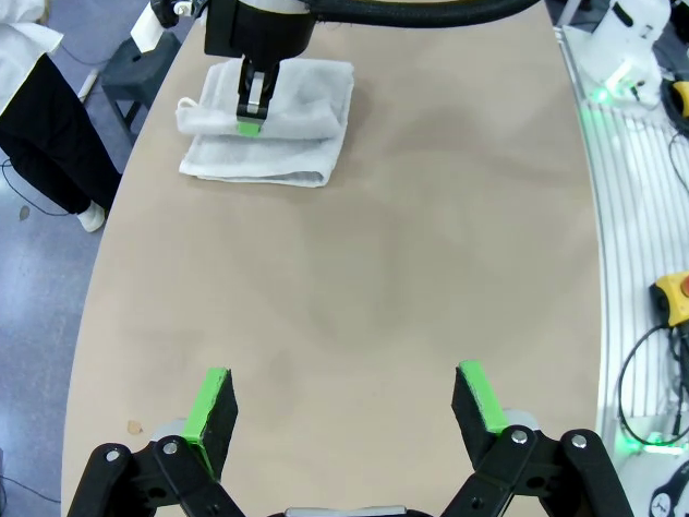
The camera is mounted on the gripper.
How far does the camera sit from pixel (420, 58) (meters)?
0.499 meters from the camera.
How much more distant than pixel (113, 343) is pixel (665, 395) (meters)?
Roughly 0.083 meters farther from the camera.
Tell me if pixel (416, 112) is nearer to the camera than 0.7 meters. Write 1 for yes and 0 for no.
1
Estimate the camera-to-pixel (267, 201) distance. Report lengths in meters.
Estimated at 0.432 meters.
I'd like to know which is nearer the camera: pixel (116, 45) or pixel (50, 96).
That would be pixel (50, 96).
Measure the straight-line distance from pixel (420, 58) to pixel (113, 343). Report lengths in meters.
roughly 0.534 meters
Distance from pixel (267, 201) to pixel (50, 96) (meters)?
~0.804 meters
